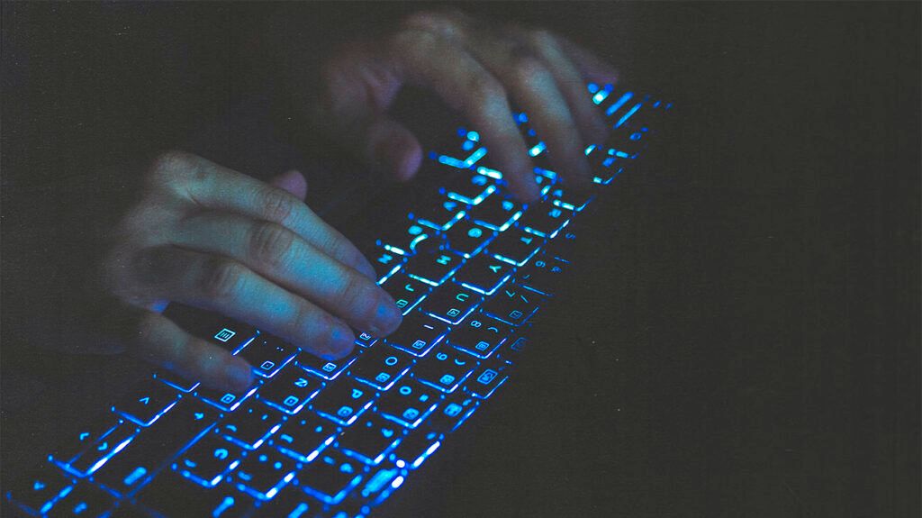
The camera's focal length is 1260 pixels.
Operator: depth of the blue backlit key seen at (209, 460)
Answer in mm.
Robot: about 371 millimeters
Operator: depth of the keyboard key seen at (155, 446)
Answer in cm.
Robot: about 37.5 centimeters
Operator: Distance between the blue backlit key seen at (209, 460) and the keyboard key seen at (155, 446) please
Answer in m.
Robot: about 0.018 meters
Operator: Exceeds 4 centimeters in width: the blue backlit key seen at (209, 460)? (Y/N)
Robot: N
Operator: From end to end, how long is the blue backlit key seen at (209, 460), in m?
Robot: about 0.020 meters
